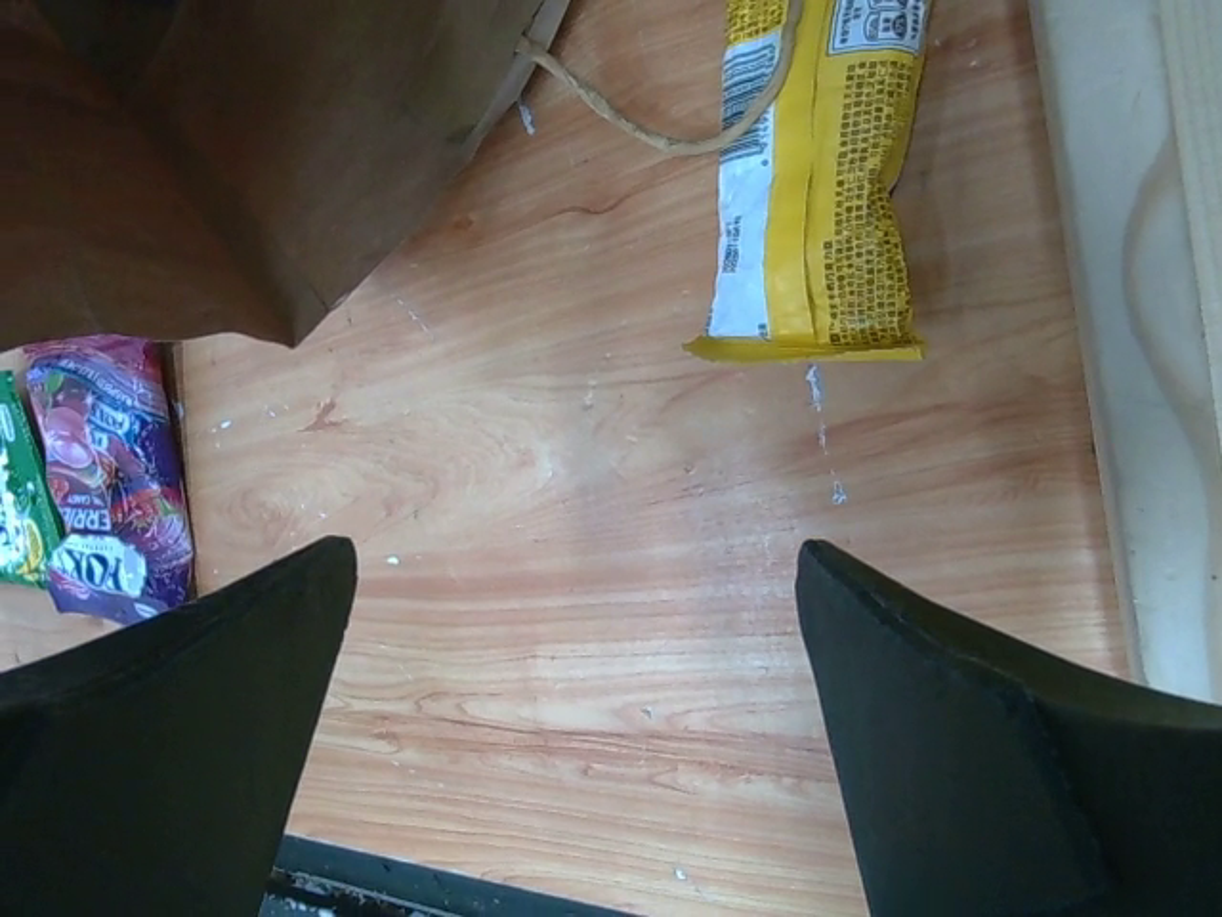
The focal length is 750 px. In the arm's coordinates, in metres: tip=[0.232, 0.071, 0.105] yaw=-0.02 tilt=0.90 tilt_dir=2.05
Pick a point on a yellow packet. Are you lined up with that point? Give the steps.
Yellow packet: pixel (812, 276)
Going straight down, the gripper lands at: (743, 487)
Gap right in the picture ≈ 0.027 m
Gap up in the picture ≈ 0.061 m
Picture right, in the arm's axes = (cos(yaw), sin(yaw)) = (cos(-0.02), sin(-0.02)) = (1.000, -0.020)
Picture up, in the arm's axes = (-sin(yaw), cos(yaw)) = (0.020, 1.000)
Move = gap right × picture right + gap up × picture up = 0.027 × (1.000, -0.020) + 0.061 × (0.020, 1.000) = (0.028, 0.060) m
Target = tip + move = (0.232, 0.071) + (0.028, 0.060) = (0.260, 0.131) m
Length of the move = √(0.028² + 0.060²) = 0.066 m
Lined up (within 0.02 m)? 0.066 ≥ 0.02, so no
